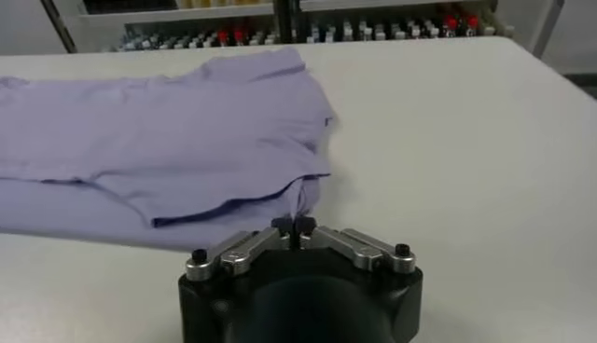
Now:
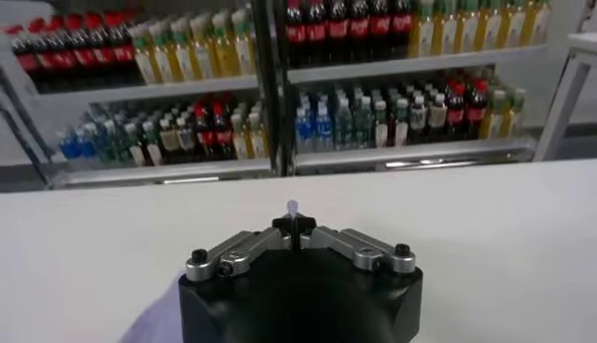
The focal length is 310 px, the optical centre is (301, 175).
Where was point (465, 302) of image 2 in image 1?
[361, 83]
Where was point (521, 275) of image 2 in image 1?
[396, 76]
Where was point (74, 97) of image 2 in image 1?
[117, 17]
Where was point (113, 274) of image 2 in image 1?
[179, 78]
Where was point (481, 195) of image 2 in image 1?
[398, 51]
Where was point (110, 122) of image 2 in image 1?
[146, 42]
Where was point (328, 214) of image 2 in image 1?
[303, 58]
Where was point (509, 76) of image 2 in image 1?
[507, 16]
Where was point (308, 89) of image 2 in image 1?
[320, 21]
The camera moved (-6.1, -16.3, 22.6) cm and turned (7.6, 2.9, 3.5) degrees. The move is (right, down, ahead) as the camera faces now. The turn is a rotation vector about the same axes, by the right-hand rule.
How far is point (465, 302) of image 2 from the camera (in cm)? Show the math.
Same point in image 1: (361, 83)
Lens distortion: small
Without the rotation = (361, 83) rotated by (-7.6, -2.9, -3.5) degrees = (339, 124)
Shift in y = 124 - 302 = -178 px
Pixels from centre = 124 - 175 = -51 px
Depth = (focal length * move down - pixels from centre * move ahead) / shift = (310 * (-16.3) - (-51) * 22.6) / (-178) = (-5053 - (-1152.6)) / (-178) = -3900.4 / (-178) = 21.9 cm
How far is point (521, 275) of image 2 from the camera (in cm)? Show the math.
Same point in image 1: (396, 76)
Lens distortion: small
Without the rotation = (396, 76) rotated by (-7.6, -2.9, -3.5) degrees = (372, 116)
Shift in y = 116 - 275 = -159 px
Pixels from centre = 116 - 175 = -59 px
Depth = (focal length * move down - pixels from centre * move ahead) / shift = (310 * (-16.3) - (-59) * 22.6) / (-159) = (-5053 - (-1333.4)) / (-159) = -3719.6 / (-159) = 23.4 cm
